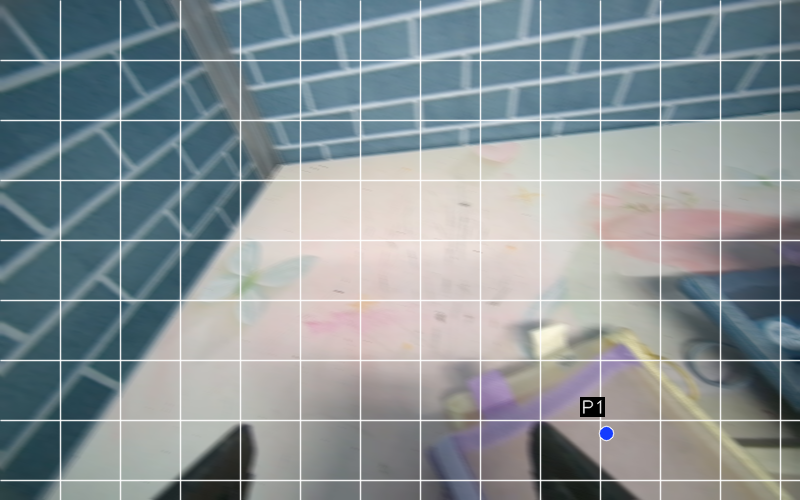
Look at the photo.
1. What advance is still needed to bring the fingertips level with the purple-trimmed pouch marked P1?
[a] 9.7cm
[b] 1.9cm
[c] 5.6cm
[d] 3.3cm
[d]
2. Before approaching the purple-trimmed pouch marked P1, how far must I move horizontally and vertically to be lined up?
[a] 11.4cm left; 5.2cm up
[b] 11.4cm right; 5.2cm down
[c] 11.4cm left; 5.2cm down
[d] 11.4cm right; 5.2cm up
[b]
